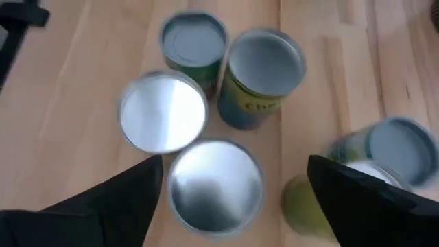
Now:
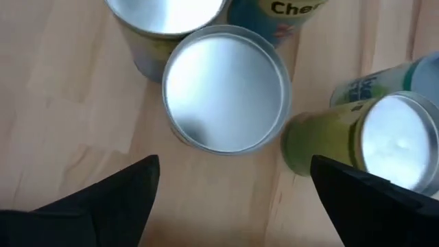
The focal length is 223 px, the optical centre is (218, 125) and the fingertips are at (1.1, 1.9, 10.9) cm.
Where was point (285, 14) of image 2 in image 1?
[257, 110]
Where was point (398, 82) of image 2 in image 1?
[362, 147]
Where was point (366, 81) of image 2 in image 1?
[342, 143]
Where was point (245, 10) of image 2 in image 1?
[231, 108]
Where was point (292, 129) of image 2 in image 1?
[287, 192]
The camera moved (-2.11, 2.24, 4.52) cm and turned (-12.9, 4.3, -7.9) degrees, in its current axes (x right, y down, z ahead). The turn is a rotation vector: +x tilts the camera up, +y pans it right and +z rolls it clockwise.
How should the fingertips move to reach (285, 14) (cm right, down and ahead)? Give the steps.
Same point in image 1: (257, 110)
Lens distortion: small
Corrected for the turn = (257, 110) rotated by (12.9, -4.3, 7.9) degrees = (246, 63)
Disparity in y = 63 − 14 = 49 px
Pixels from centre = 63 − 125 = -62 px
Depth = (focal length × move down − pixels from centre × move ahead) / disparity = (223 × 2.24 − (-62) × 4.52) / 49 = (499.52 − (-280.24)) / 49 = 779.76 / 49 = 15.9 cm
Right of the camera = (x − centre x) × depth / focal length = (285 − 218) × 15.9 / 223 = 4.8 cm
Down from the camera = (y − centre y) × depth / focal length = (14 − 125) × 15.9 / 223 = -7.9 cm
Offset = (right, down, depth) − fingertips = (4.8, -7.9, 15.9) − (1.1, 1.9, 10.9) = (3.7, -9.8, 5.0) cm
Between the fingers? no
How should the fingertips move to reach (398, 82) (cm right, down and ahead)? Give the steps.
Same point in image 1: (362, 147)
Lens distortion: small
Corrected for the turn = (362, 147) rotated by (12.9, -4.3, 7.9) degrees = (338, 114)
Disparity in x = 338 − 398 = -60 px
Pixels from centre = 338 − 218 = 120 px
Depth = (focal length × move right − pixels from centre × move ahead) / disparity = (223 × (-2.11) − 120 × 4.52) / (-60) = (-470.53 − 542.4) / (-60) = -1012.93 / (-60) = 16.9 cm
Right of the camera ≈ 13.9 cm
Down from the camera ≈ -3.3 cm
Offset = (right, down, depth) − fingertips = (13.9, -3.3, 16.9) − (1.1, 1.9, 10.9) = (12.8, -5.2, 6.0) cm
Between the fingers? no
